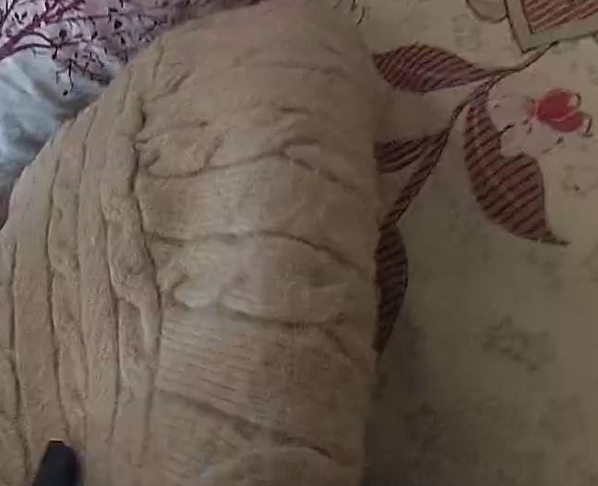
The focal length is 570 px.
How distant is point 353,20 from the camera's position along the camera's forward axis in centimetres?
15.8

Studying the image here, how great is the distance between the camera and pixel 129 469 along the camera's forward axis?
0.285 ft

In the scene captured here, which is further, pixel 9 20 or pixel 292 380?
pixel 9 20

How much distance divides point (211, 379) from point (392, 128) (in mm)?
79

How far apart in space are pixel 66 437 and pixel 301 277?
0.191ft

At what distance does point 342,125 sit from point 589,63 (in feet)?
0.19

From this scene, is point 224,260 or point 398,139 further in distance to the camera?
point 398,139

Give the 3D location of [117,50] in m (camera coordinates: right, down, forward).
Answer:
(-0.057, -0.065, 0.176)

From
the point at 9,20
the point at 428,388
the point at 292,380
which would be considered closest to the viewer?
the point at 292,380

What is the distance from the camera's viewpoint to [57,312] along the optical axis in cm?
12.0

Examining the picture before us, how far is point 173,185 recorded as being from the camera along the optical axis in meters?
0.11

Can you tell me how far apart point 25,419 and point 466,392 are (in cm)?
9.5

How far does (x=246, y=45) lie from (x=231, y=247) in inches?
1.81

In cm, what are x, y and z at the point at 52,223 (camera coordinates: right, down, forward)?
(-6.1, -0.6, 13.4)

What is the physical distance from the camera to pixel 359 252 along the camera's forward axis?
3.74 inches

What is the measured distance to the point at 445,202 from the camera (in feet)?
0.39

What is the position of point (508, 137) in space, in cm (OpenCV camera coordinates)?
(4.5, -2.3, 11.4)

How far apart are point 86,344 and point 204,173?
42mm

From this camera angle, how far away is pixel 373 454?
10.7cm

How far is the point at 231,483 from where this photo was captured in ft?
0.25

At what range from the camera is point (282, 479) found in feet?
0.25

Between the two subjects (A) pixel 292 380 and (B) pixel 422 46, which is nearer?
(A) pixel 292 380

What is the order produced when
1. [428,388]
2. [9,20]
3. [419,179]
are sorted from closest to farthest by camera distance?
[428,388], [419,179], [9,20]
